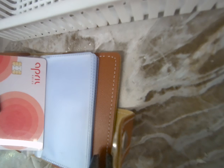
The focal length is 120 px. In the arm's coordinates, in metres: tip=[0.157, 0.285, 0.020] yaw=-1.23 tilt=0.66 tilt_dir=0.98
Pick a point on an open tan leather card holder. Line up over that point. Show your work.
Open tan leather card holder: pixel (107, 101)
Spot straight below the gripper: (102, 160)
Error right in the image ≈ 0.006 m
Error up in the image ≈ 0.044 m
Image right, in the arm's axes = (cos(yaw), sin(yaw)) = (cos(-1.23), sin(-1.23)) = (0.334, -0.942)
Image up, in the arm's axes = (-sin(yaw), cos(yaw)) = (0.942, 0.334)
Move = error right × image right + error up × image up = 0.006 × (0.334, -0.942) + 0.044 × (0.942, 0.334) = (0.043, 0.009) m
Goal = tip + move = (0.157, 0.285) + (0.043, 0.009) = (0.200, 0.294) m
Length of the move = √(0.043² + 0.009²) = 0.044 m
Already lined up (within 0.02 m)? 0.044 ≥ 0.02, so no
